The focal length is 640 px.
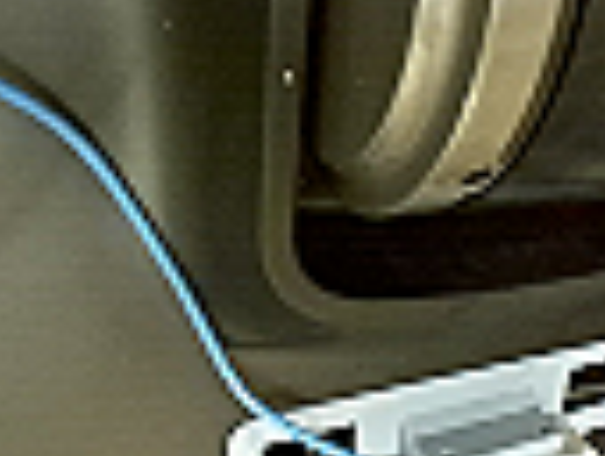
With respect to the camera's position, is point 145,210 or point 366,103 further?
point 145,210

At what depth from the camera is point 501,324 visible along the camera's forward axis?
0.27 m

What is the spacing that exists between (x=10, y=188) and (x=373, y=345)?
133 millimetres

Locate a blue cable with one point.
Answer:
(88, 153)

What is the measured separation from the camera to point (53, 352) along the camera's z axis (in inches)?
8.18

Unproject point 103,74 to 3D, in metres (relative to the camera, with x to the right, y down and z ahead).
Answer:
(-0.054, -0.041, 0.189)

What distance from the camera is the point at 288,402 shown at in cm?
24.4

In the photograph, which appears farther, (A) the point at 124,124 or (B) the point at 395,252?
(B) the point at 395,252

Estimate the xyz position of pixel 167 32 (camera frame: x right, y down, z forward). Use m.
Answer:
(-0.036, -0.053, 0.186)

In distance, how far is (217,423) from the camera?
236mm

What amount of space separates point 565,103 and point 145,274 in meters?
0.14

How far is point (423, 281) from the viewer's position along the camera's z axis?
0.23 meters

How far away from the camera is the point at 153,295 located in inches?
8.39

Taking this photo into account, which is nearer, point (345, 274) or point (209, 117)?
point (209, 117)

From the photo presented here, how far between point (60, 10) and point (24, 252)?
0.221 ft

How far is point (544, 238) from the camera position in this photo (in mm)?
271

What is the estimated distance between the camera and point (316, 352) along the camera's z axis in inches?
9.33

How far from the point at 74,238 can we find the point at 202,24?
0.07m
